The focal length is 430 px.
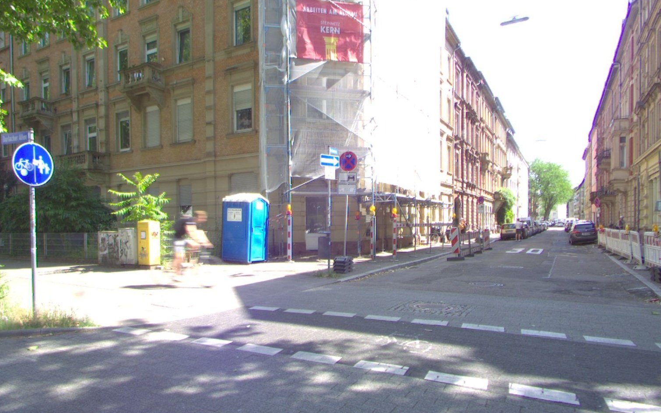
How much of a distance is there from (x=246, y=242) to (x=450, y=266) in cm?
738

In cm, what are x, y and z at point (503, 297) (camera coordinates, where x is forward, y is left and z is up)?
(881, -342, -175)

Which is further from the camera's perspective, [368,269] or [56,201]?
[56,201]

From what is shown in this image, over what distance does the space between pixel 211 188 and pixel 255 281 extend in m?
9.75

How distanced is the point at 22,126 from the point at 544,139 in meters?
39.6

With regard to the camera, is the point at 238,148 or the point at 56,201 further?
the point at 238,148

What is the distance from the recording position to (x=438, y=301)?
8018 mm

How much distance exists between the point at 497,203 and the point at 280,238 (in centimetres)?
4617

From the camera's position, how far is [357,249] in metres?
18.2

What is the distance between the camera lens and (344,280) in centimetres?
1139

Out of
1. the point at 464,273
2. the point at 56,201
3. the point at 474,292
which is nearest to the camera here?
the point at 474,292

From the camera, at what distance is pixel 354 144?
17.1 meters

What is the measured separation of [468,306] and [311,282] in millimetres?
4174

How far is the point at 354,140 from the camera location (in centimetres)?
1835

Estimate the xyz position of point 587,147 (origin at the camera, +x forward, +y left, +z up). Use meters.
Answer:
(84.31, -47.05, 10.34)

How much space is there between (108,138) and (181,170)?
5739mm

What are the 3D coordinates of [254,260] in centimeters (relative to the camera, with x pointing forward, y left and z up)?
(1407, 252, -172)

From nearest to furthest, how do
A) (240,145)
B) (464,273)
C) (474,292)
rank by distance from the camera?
1. (474,292)
2. (464,273)
3. (240,145)

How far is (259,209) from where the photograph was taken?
46.9 feet

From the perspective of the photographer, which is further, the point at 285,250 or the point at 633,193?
the point at 633,193

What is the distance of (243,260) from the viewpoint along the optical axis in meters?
13.9

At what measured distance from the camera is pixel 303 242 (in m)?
17.8

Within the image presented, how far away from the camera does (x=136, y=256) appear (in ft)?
39.3
